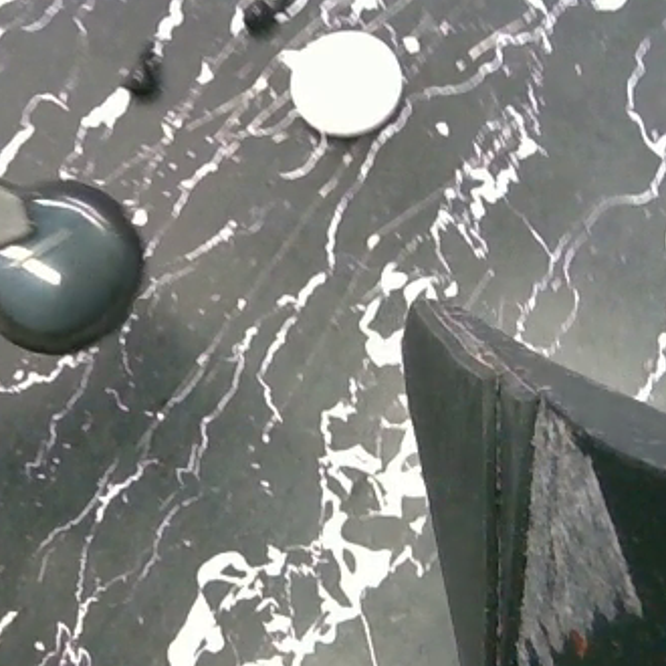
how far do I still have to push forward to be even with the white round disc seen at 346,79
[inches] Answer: About 7.7 inches.
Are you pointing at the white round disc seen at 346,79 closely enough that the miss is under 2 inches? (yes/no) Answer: No.
